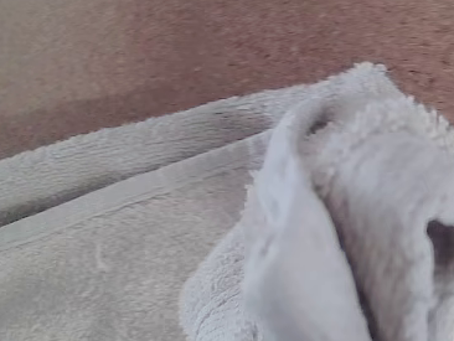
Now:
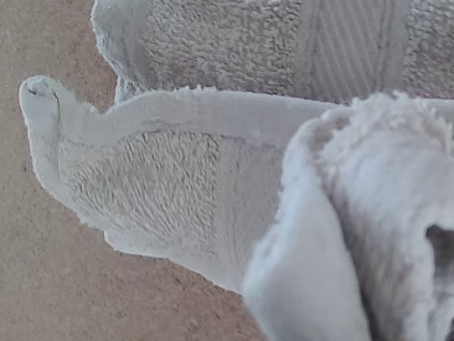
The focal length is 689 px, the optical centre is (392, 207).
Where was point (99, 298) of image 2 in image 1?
out of view
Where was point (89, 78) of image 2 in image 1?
out of view
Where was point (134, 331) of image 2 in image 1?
out of view
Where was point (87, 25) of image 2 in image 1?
out of view
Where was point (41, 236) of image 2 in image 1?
out of view
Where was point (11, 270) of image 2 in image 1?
out of view
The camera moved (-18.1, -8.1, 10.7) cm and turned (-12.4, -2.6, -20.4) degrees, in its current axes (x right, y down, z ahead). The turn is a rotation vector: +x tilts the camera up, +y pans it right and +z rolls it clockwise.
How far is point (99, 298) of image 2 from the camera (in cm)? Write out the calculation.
Same point in image 1: out of view, so can't triangulate
Depth by eye ~ 22.4 cm
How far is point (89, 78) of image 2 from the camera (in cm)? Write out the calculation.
Same point in image 1: out of view, so can't triangulate
Depth by eye ~ 21.1 cm
